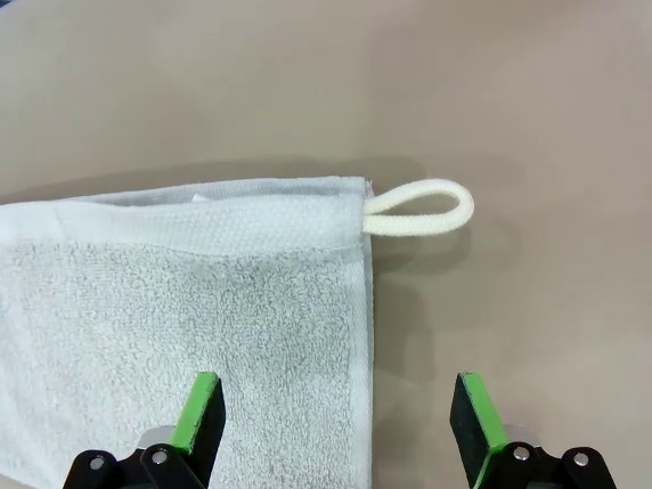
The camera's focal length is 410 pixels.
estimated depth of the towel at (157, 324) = 6 inches
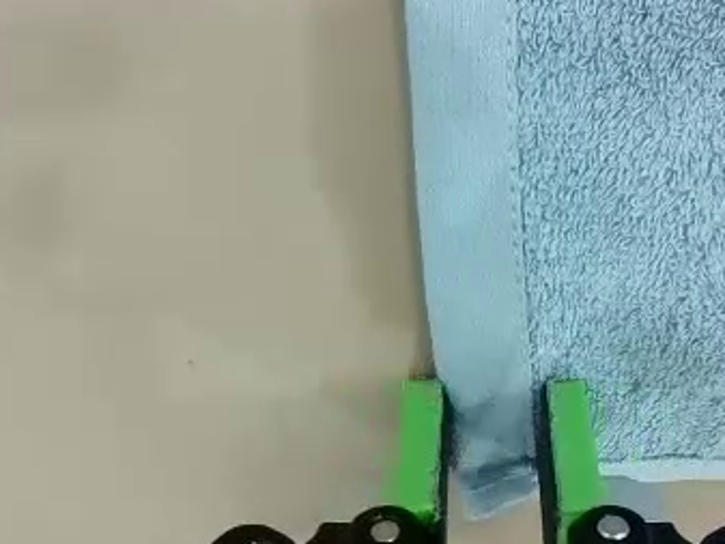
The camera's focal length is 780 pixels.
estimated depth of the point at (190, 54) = 5 inches
